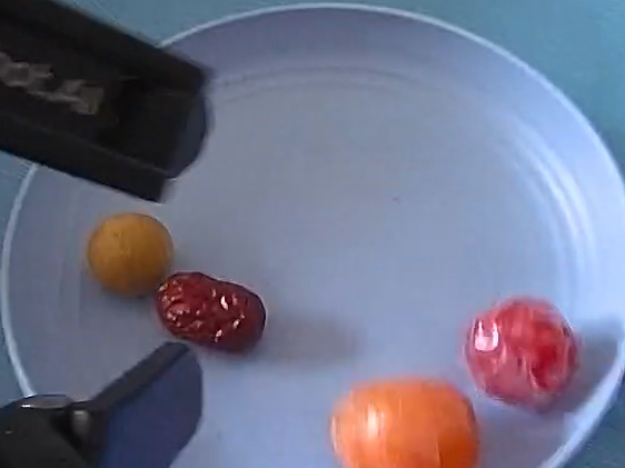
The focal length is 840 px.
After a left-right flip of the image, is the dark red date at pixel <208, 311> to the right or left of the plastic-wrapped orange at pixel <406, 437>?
right

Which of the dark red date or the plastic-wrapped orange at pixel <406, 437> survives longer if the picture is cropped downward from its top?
the plastic-wrapped orange

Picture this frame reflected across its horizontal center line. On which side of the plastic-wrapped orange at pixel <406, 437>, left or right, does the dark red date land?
left

